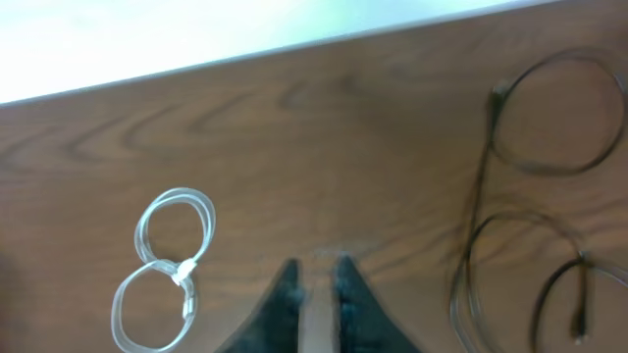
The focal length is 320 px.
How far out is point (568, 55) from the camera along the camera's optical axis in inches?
16.95

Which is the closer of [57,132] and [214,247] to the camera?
[214,247]

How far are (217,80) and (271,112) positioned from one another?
0.342 ft

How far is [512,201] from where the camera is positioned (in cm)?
38.3

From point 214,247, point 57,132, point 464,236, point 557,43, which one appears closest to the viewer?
point 464,236

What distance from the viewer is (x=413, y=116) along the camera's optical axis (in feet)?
1.410

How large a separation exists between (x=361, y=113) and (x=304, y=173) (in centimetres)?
11.5

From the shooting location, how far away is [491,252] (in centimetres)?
36.9

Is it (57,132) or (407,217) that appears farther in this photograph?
(57,132)

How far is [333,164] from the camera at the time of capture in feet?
1.389

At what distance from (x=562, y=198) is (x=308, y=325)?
0.338 m

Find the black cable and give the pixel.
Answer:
(482, 181)

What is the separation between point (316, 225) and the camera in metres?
0.403

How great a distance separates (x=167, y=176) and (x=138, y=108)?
127 millimetres

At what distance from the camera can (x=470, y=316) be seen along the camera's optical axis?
0.353m

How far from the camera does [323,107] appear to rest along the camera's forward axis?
1.474 ft

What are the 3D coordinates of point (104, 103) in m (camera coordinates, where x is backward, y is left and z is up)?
(-0.496, 0.325, 0.113)

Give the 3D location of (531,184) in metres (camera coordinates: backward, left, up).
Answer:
(-0.386, -0.270, -0.012)
